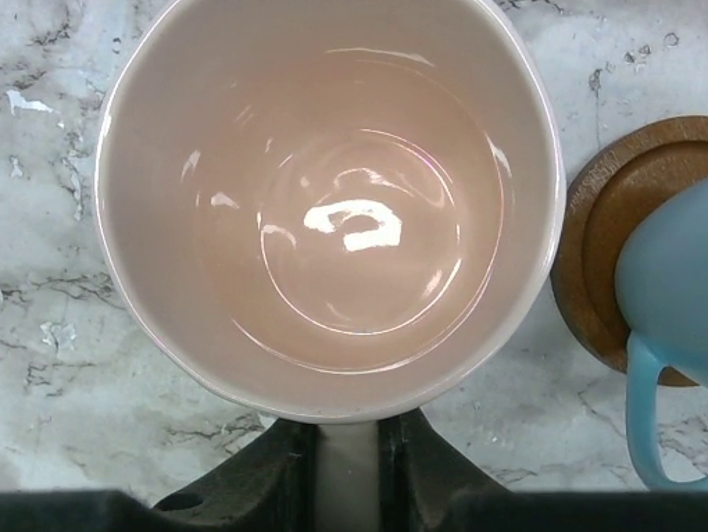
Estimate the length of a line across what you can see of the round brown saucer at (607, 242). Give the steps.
Real span ≈ 9.8 cm
Edges: (567, 324), (705, 117)
Apparent span = sqrt((705 - 567)^2 + (324 - 117)^2) = 249 px
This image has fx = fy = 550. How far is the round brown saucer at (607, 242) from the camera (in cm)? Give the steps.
Distance from the camera = focal length * real span / apparent span = 550 * 9.8 / 249 = 21.6 cm
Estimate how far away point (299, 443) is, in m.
0.100
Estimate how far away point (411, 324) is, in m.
0.136
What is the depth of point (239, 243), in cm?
13.2
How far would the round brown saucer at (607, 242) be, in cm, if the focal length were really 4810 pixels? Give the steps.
Distance from the camera = focal length * real span / apparent span = 4810 * 9.8 / 249 = 189.3 cm
